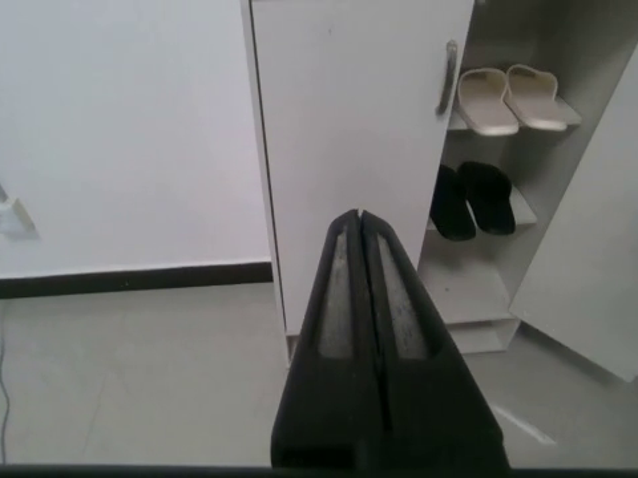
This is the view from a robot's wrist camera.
Is the cabinet at column 358, row 133 farther from the camera than the surface at column 76, row 292, or is it the other way around?
(A) the surface at column 76, row 292 (B) the cabinet at column 358, row 133
=> (A)
At what distance from the camera does the surface at column 372, row 202 appear?
(A) 28.0 inches (B) 46.6 inches
=> (A)
Give me the range from the camera to the surface at column 484, row 41.
(A) 33.9 inches (B) 65.4 inches
=> (A)
